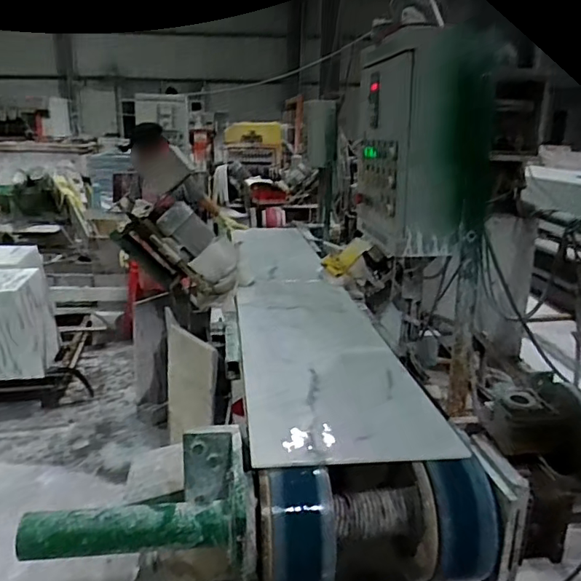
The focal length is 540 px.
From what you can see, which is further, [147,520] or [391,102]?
[391,102]

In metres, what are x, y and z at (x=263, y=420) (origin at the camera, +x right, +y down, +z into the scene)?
(-0.062, 0.293, 1.226)

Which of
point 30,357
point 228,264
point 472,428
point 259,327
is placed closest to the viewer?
point 472,428

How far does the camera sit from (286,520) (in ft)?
3.396

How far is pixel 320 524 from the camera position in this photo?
1.033 metres

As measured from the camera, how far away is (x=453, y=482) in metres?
1.077

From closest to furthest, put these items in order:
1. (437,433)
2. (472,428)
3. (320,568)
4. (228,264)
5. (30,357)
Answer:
(320,568) < (437,433) < (472,428) < (228,264) < (30,357)

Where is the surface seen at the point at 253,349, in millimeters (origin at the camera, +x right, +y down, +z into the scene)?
(-110, 177, 1624)

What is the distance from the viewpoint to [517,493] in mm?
1061

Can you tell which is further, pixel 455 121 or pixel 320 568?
pixel 455 121

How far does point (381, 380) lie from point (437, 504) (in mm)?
374

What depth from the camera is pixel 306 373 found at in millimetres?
1447

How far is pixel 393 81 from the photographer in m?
1.240

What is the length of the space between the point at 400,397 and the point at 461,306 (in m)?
0.270

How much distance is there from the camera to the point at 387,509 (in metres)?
1.130

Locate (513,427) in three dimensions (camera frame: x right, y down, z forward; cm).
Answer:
(48.6, 29.7, 118.3)

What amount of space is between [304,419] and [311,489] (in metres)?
0.201

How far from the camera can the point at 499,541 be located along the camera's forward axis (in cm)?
108.2

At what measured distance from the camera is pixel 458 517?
1.057 metres

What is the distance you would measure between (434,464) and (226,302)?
1.199 m

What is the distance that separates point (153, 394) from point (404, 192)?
1.773 m

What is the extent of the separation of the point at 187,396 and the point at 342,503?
2.923 feet

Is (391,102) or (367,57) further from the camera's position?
(367,57)
